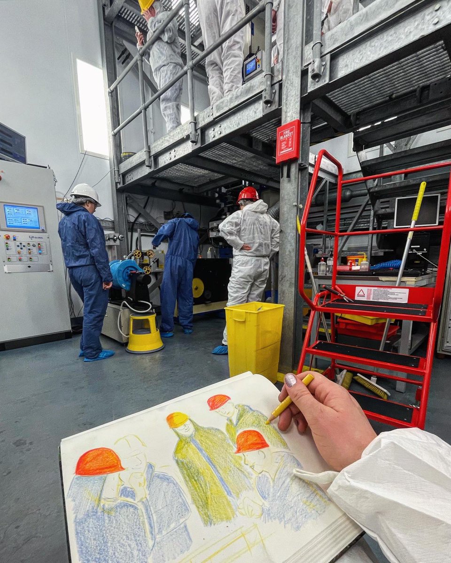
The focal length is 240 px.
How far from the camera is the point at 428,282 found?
6.55 ft

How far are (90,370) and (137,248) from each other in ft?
7.95

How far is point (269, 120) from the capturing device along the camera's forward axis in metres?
2.00

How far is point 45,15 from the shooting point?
127 inches

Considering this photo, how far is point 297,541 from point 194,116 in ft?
9.56

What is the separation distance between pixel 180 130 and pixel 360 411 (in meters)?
2.97

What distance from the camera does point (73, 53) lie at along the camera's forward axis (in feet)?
11.4

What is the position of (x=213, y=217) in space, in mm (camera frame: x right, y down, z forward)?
(-249, -1322, 5039)

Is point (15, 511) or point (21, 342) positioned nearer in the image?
point (15, 511)

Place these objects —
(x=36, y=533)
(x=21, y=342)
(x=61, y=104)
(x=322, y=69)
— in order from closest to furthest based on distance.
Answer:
(x=36, y=533) → (x=322, y=69) → (x=21, y=342) → (x=61, y=104)

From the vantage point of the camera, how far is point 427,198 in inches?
81.0

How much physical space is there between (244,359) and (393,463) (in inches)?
52.6

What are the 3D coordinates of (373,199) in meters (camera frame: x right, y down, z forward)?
(1.58, -0.88, 2.58)

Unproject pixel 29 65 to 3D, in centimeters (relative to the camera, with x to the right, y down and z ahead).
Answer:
(-251, -277, 312)

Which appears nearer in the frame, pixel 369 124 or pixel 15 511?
pixel 15 511

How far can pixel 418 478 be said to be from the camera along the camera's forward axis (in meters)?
0.40

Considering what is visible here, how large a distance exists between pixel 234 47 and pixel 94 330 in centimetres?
292

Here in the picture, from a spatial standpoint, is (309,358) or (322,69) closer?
(322,69)

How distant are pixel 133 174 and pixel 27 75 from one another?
1.64 metres

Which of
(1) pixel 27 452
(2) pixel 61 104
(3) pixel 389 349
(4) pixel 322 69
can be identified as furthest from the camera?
(2) pixel 61 104

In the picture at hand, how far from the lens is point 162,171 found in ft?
10.6

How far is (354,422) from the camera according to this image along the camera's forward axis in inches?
21.2

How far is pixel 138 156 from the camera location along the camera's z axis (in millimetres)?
3316
